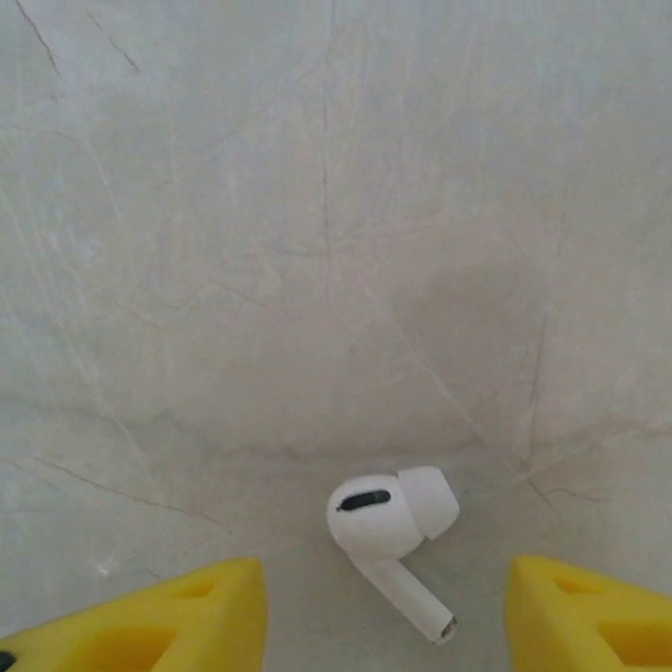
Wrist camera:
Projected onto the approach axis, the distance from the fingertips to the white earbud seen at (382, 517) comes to 1.7 centimeters.
